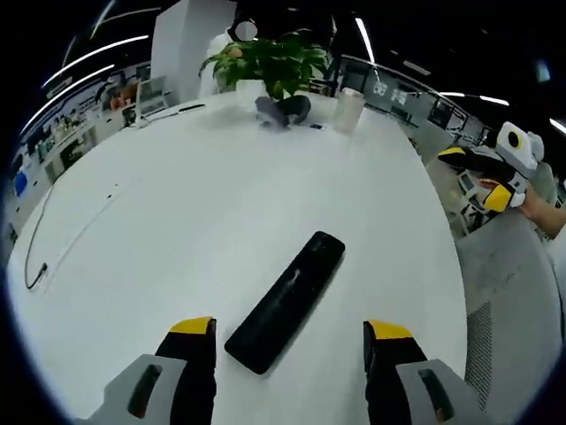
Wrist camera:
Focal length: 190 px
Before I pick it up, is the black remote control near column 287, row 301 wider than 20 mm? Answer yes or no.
Yes
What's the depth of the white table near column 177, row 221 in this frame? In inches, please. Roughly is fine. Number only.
8
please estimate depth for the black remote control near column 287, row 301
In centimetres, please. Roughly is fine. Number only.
14
